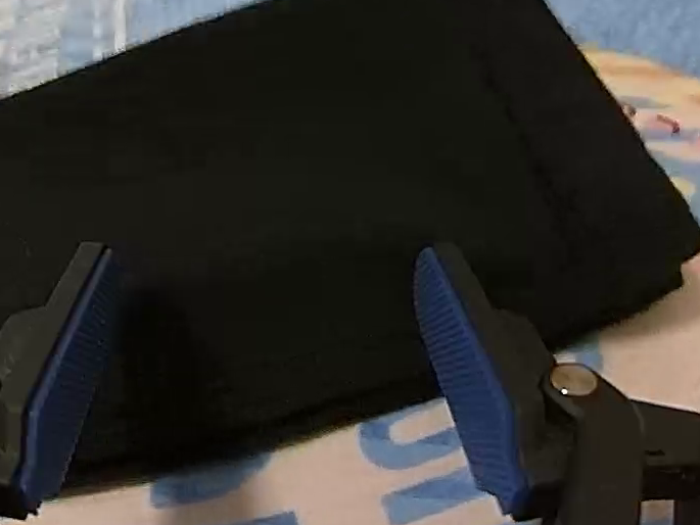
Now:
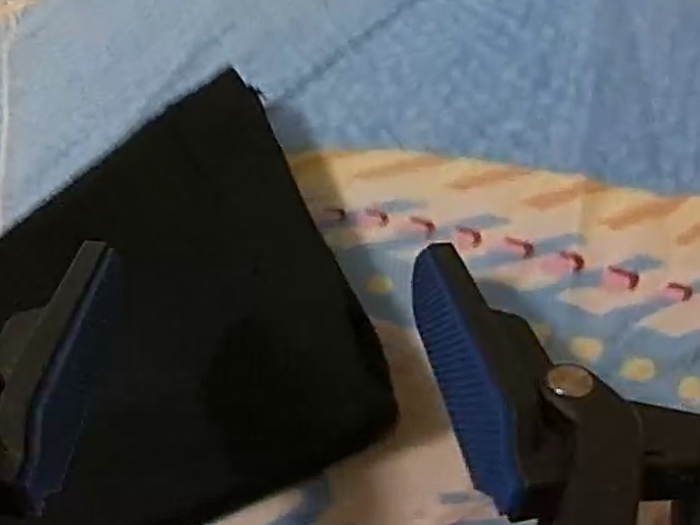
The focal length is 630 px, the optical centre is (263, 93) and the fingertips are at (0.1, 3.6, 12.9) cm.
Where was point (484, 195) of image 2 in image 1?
out of view
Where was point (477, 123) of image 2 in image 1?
out of view
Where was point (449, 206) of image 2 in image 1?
[691, 114]
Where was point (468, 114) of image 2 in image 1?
[695, 46]
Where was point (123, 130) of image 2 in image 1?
out of view
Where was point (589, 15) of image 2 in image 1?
out of view
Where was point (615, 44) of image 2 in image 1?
out of view
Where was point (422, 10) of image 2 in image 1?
out of view
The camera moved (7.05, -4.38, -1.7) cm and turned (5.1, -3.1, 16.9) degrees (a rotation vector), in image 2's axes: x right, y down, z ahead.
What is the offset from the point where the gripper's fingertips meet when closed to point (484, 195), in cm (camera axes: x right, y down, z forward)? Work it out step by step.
Match in image 1: out of view, so can't triangulate
Depth by eye ≈ 14.1 cm
Right of the camera ≈ 5.2 cm
Down from the camera ≈ 2.4 cm
From the fingertips = (right, down, depth) - fingertips = (5.2, 2.4, 14.1) - (0.1, 3.6, 12.9) = (5.1, -1.2, 1.2) cm
If I closed now, would that point be between the fingertips? no
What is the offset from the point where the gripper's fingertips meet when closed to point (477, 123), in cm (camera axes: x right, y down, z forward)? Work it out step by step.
Match in image 1: out of view, so can't triangulate
Depth by eye ≈ 15.8 cm
Right of the camera ≈ 5.6 cm
Down from the camera ≈ 0.8 cm
From the fingertips = (right, down, depth) - fingertips = (5.6, 0.8, 15.8) - (0.1, 3.6, 12.9) = (5.5, -2.8, 2.9) cm
If I closed now, would that point be between the fingertips? no
